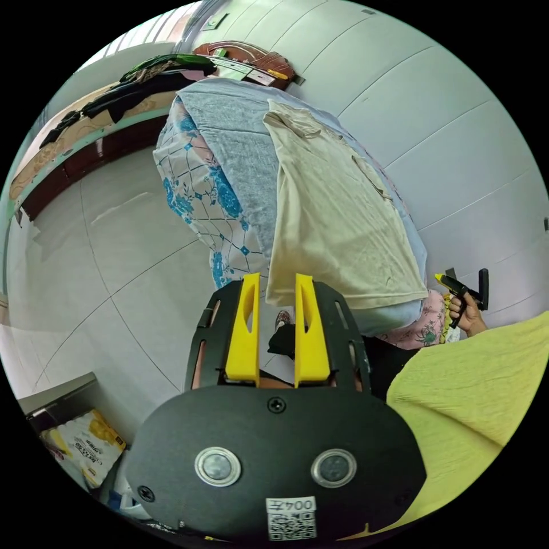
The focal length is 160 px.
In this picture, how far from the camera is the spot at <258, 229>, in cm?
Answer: 20.9
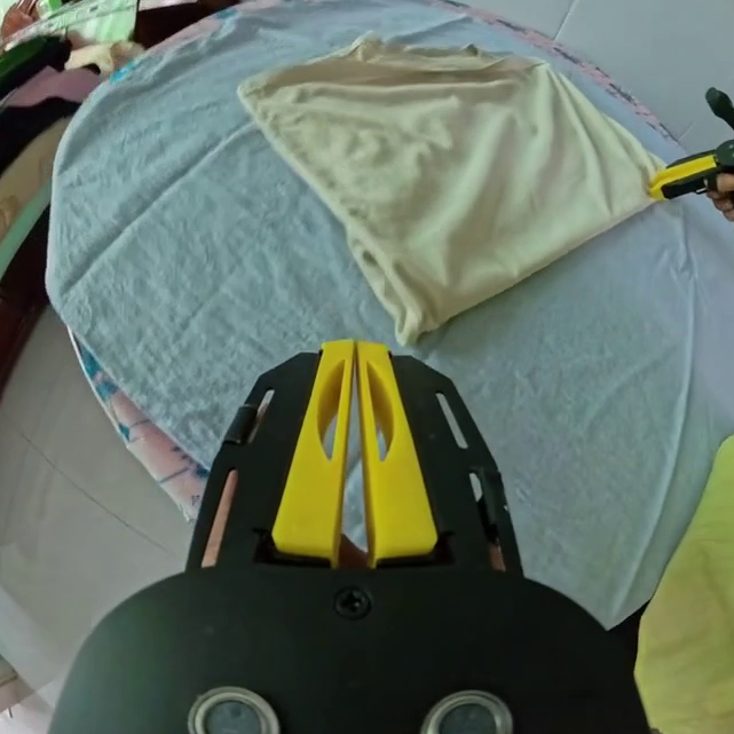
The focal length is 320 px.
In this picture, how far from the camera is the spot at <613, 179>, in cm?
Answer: 38.7
